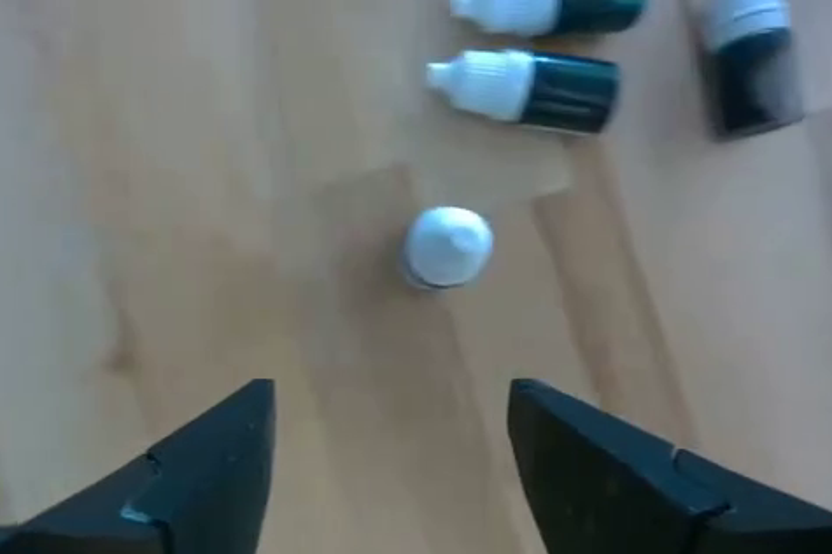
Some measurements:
1. Sanity check: how long is the white cap at (484, 79) really in centimetres?
2.6 cm
2. how far away is the white cap at (484, 79) from the camera in this shot
I need it in centimetres.
14.4 cm
